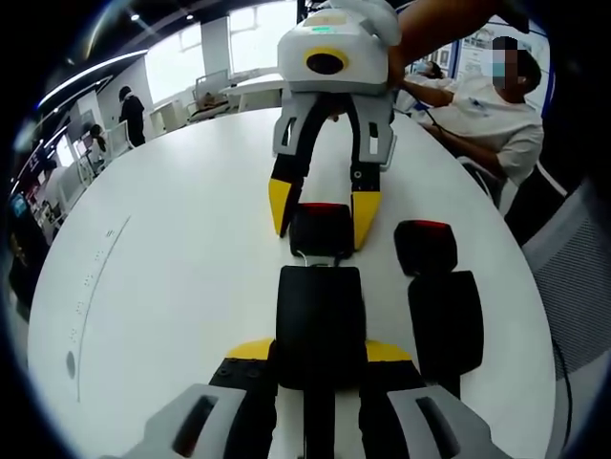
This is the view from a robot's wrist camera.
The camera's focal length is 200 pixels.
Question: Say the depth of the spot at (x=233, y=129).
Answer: 395 millimetres

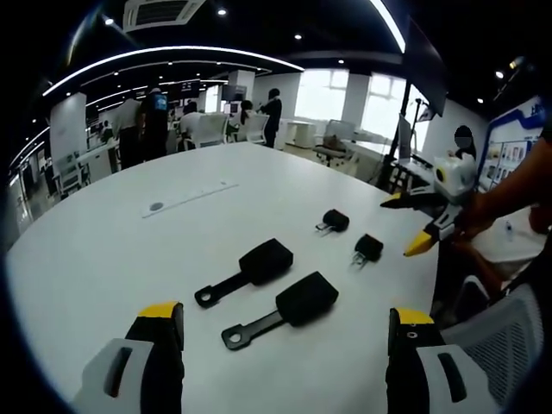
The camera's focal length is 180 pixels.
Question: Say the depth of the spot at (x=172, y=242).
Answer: 309 millimetres

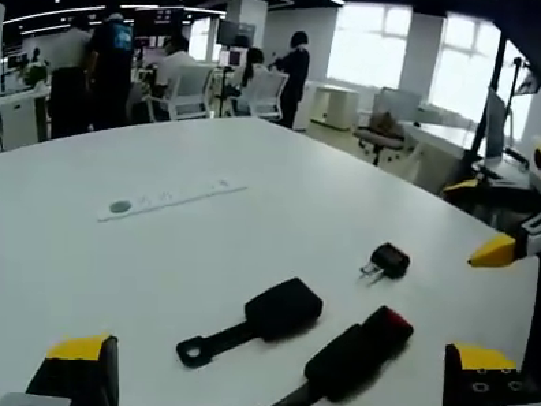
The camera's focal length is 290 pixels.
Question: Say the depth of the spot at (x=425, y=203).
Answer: 677 millimetres

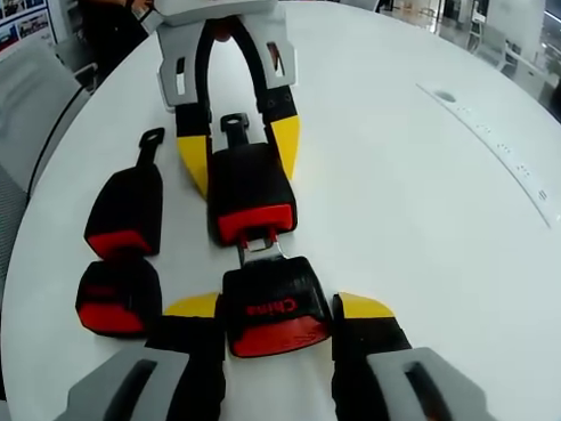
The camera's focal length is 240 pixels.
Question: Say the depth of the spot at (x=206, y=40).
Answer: 137 millimetres

